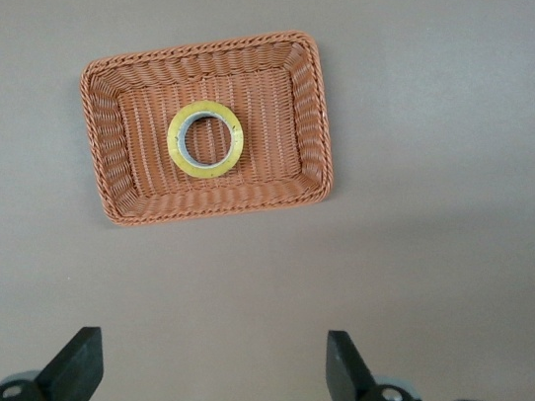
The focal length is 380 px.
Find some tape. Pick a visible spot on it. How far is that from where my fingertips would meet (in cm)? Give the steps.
Where the fingertips would meet: pixel (215, 351), depth: about 16.4 cm
Tape: pixel (194, 111), depth: about 56.1 cm
Ahead = object depth - fingertip depth = 56.1 - 16.4 = 39.7 cm
Right of the fingertips: about -5.4 cm
Down from the fingertips: about -20.2 cm
Straight-line distance = sqrt(ahead^2 + right^2 + down^2) = sqrt(39.7^2 + (-5.4)^2 + (-20.2)^2) = 44.9 cm
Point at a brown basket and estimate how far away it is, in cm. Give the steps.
Position in the image: (266, 76)
Edges: (90, 146), (326, 113)
Apparent span = sqrt((326 - 90)^2 + (146 - 113)^2) = 238 px
True span: about 34.5 cm
Depth = focal length * true span / apparent span = 380 * 34.5 / 238 = 55.1 cm
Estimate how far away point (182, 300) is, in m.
0.655
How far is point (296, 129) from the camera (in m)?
0.602
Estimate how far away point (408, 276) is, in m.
0.638
